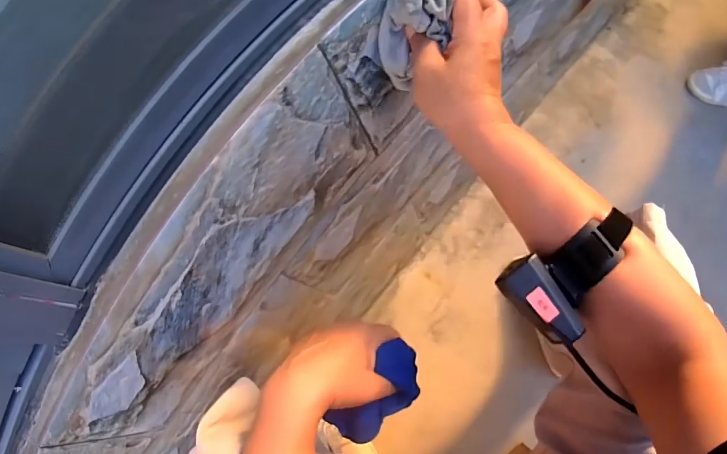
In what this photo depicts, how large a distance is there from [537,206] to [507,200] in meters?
0.024

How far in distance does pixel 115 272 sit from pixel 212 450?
20.4 centimetres

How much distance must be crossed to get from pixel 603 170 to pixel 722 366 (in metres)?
0.678

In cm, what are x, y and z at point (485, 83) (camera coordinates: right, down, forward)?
(8.4, -10.5, 30.1)

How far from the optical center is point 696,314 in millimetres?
245

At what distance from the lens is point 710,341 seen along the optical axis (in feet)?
0.758

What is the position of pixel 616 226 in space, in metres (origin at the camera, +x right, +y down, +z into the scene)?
(0.176, -0.007, 0.281)

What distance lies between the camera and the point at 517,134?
0.295 meters

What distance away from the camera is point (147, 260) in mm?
298

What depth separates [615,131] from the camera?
82.9 cm

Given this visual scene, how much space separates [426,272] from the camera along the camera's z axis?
0.826 metres

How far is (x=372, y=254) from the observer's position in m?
0.656

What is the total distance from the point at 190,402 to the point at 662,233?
1.727 feet

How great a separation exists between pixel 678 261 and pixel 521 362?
19.58 inches

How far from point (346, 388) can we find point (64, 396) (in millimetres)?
245

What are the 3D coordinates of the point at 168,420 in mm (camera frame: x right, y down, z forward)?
(-226, 210, 444)

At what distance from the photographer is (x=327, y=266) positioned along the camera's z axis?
56.5cm

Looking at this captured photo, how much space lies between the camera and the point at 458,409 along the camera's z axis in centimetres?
75.9
